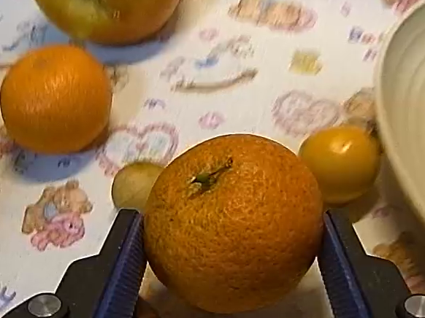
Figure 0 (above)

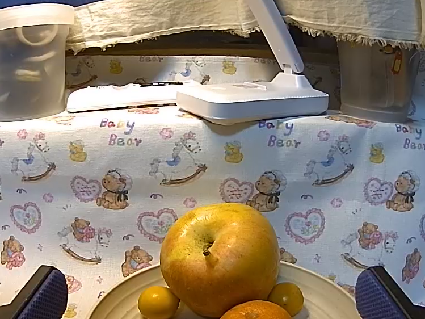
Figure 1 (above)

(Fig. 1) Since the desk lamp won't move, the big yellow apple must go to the right in the image to meet it.
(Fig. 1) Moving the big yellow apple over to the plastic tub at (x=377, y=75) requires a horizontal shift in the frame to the right.
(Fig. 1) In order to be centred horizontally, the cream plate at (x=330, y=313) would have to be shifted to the left.
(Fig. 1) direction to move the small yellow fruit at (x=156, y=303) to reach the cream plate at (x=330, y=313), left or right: right
